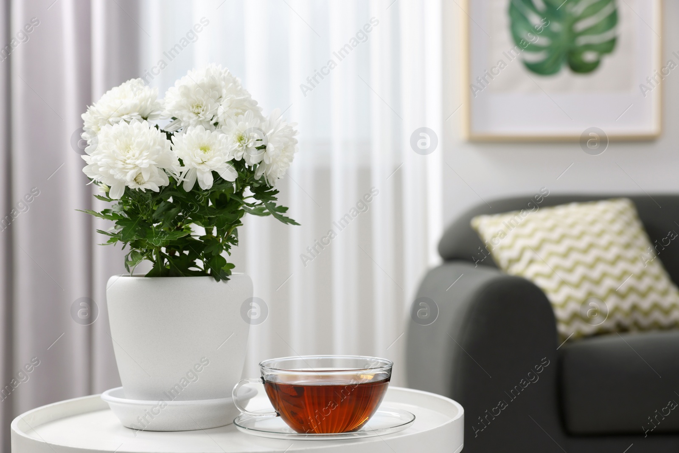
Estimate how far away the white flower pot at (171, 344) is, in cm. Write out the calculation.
Opposite edges: (110, 332), (248, 332)
Actual size ~ 11.7 cm
Size in pixels = 248 - 110 = 138 px
Focal length ~ 1950 px
Distance = focal length * actual size / size in pixels = 1950 * 11.7 / 138 = 165.3 cm
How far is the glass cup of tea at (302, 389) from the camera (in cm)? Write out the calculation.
Opposite edges: (232, 393), (384, 393)
Actual size ~ 12.5 cm
Size in pixels = 384 - 232 = 152 px
Distance = focal length * actual size / size in pixels = 1950 * 12.5 / 152 = 160.4 cm
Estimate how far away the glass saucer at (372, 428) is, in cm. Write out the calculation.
Opposite edges: (237, 428), (414, 420)
Actual size ~ 14.8 cm
Size in pixels = sqrt((414 - 237)**2 + (428 - 420)**2) = 177 px
Distance = focal length * actual size / size in pixels = 1950 * 14.8 / 177 = 163.1 cm
